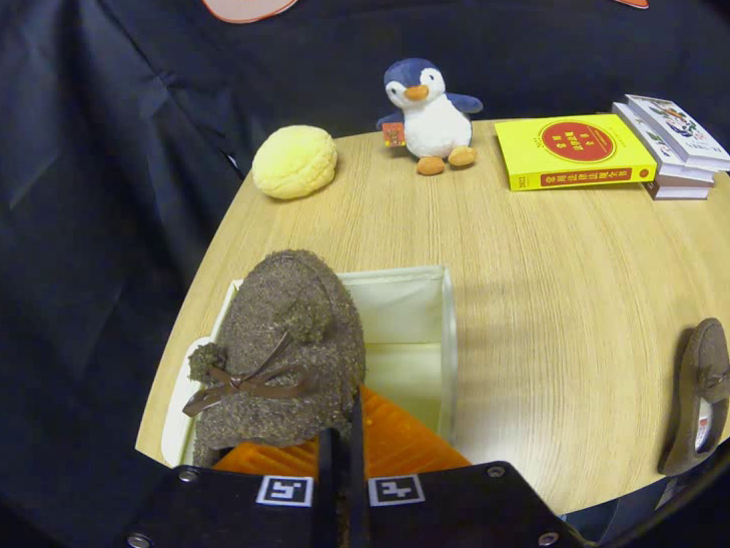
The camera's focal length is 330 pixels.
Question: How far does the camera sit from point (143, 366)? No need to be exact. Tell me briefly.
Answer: By my estimate, point (143, 366) is 0.79 metres from the camera.

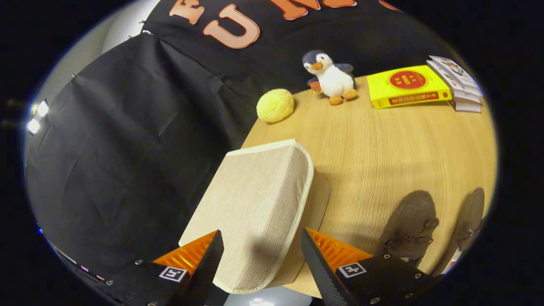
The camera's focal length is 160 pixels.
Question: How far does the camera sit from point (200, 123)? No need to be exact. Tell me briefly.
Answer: By my estimate, point (200, 123) is 1.00 metres from the camera.

